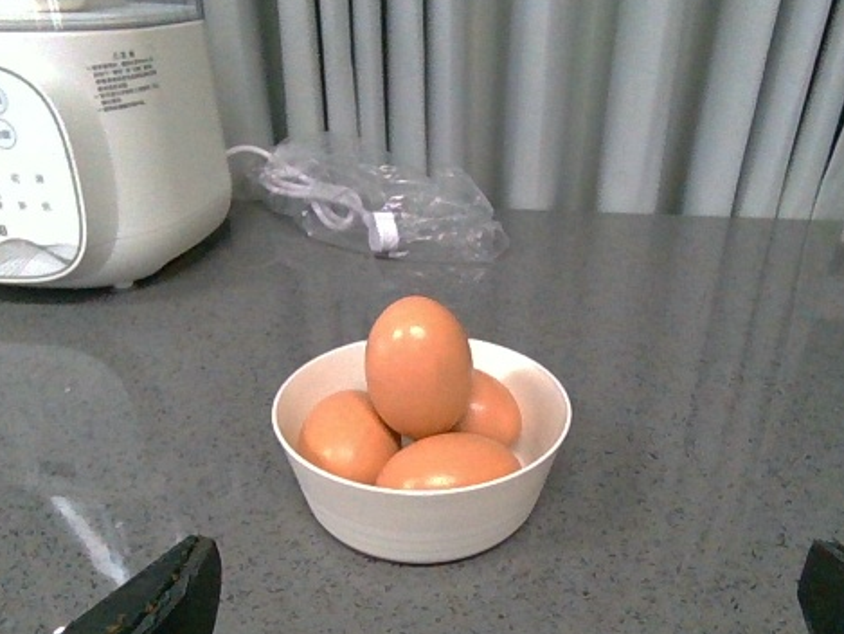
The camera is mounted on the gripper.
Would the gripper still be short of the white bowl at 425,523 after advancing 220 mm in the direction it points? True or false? False.
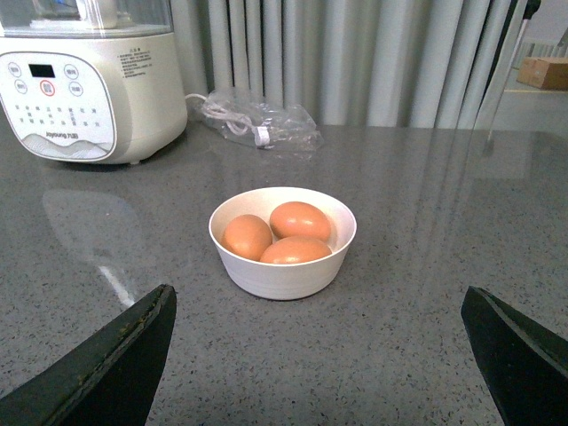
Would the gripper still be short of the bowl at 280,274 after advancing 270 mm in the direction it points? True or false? False.
